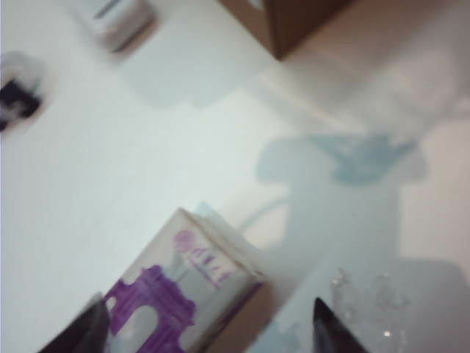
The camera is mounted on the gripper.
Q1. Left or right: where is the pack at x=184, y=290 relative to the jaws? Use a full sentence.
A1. Relative to the gripper, the pack at x=184, y=290 is on the left.

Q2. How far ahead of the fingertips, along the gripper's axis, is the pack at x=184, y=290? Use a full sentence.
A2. Projected onto the approach axis, the distance from the fingertips to the pack at x=184, y=290 comes to 3.8cm.

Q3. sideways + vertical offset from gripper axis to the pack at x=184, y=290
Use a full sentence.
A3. To line the gripper up with the pack at x=184, y=290 in its own frame, it should move 1.5cm to the left and 3.3cm down.

